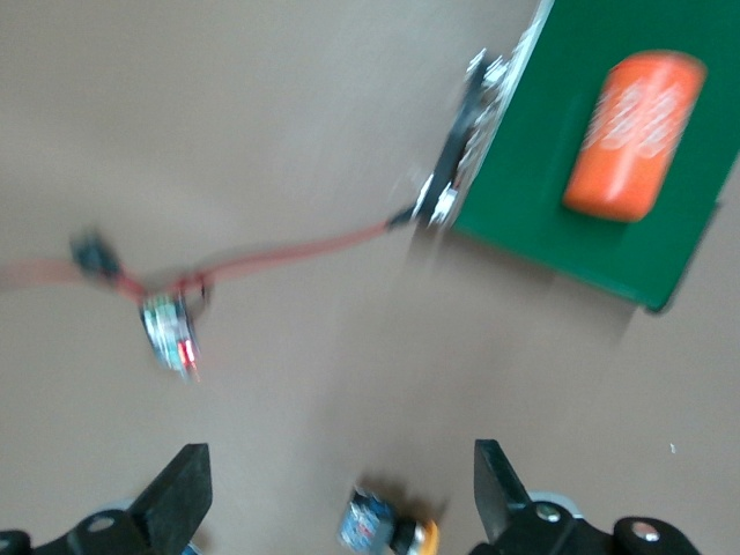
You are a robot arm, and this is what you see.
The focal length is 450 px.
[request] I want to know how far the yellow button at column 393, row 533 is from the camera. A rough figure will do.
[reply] About 363 millimeters
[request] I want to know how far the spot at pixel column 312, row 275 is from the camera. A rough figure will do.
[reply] About 365 millimeters
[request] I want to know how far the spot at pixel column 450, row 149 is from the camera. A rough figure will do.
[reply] About 296 millimeters
